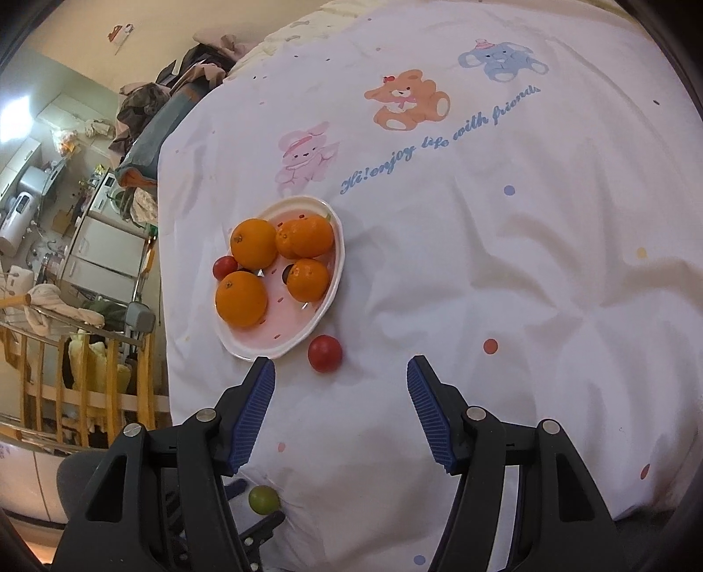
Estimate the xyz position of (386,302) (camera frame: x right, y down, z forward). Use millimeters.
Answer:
(39, 9, 225)

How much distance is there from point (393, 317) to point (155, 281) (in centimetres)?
226.5

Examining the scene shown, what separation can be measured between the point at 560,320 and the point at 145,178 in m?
0.728

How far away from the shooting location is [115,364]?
1.158m

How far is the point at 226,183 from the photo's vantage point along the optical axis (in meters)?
0.436

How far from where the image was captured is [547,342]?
142mm

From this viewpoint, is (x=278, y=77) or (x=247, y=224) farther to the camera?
(x=278, y=77)

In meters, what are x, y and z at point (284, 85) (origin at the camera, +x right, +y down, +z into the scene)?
(-0.121, -0.449, 0.454)

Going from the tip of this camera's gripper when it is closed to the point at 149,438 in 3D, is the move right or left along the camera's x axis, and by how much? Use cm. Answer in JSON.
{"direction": "left", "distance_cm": 6.4}

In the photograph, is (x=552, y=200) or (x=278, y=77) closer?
(x=552, y=200)

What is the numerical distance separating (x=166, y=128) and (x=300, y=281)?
66.7 centimetres

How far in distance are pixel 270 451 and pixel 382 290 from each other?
19.0cm

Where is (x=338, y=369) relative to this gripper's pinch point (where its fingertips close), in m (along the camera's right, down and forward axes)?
(-0.003, 0.031, 0.104)

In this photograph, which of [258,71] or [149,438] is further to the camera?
[258,71]

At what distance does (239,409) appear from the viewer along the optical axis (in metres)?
0.081

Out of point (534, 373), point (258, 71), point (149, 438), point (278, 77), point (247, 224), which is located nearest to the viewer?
point (149, 438)

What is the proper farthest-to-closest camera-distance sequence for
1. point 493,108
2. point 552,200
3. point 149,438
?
point 493,108, point 552,200, point 149,438

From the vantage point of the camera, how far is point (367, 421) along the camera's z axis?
19.3 centimetres

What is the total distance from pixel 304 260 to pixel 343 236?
0.164 ft

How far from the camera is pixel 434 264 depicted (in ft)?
0.694

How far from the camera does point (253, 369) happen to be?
0.345ft

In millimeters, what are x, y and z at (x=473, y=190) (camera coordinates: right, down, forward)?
(117, -90, 207)

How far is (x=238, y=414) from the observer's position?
0.257 ft

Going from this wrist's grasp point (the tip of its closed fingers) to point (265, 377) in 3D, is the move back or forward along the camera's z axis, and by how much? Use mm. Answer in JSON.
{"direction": "back", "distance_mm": 23}

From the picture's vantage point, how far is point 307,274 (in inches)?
9.80

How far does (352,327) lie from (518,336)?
138 millimetres

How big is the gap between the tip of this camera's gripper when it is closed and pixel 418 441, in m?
0.092
